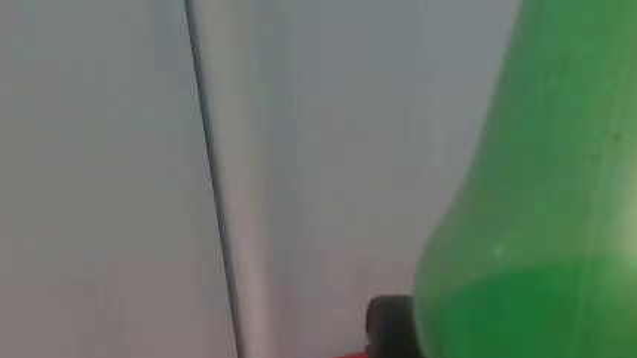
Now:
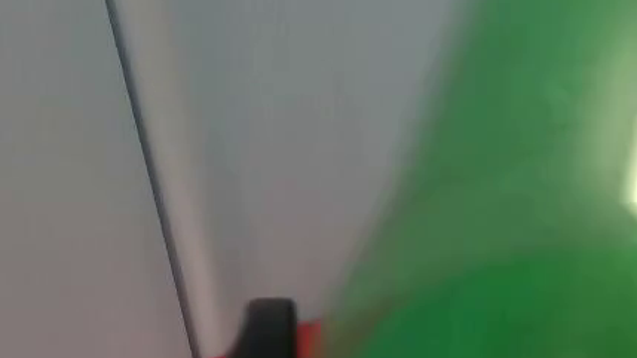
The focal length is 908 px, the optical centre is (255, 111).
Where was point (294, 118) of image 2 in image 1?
[357, 145]
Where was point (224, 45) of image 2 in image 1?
[296, 69]
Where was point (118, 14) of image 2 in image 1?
[198, 32]
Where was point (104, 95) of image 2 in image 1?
[179, 110]
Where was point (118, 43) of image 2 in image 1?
[195, 60]
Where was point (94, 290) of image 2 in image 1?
[153, 299]
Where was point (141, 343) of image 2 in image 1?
[193, 356]
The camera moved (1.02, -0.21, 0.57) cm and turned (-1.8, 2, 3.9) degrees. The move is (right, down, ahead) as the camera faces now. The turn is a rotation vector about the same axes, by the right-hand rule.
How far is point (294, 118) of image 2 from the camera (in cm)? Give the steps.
In image 1: (357, 145)
Lens distortion: small
Corrected for the turn = (357, 145) rotated by (1.8, -2, -3.9) degrees = (326, 111)
Disparity in x = 326 − 294 = 32 px
Pixels from centre = 326 − 255 = 71 px
Depth = (focal length × move right − pixels from centre × move ahead) ÷ disparity = (908 × 1.02 − 71 × 0.57) ÷ 32 = (926.16 − 40.47) ÷ 32 = 885.69 ÷ 32 = 27.7 cm
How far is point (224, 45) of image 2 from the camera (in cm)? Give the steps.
In image 1: (296, 69)
Lens distortion: small
Corrected for the turn = (296, 69) rotated by (1.8, -2, -3.9) degrees = (260, 39)
Disparity in x = 260 − 224 = 36 px
Pixels from centre = 260 − 255 = 5 px
Depth = (focal length × move right − pixels from centre × move ahead) ÷ disparity = (908 × 1.02 − 5 × 0.57) ÷ 36 = (926.16 − 2.85) ÷ 36 = 923.31 ÷ 36 = 25.6 cm
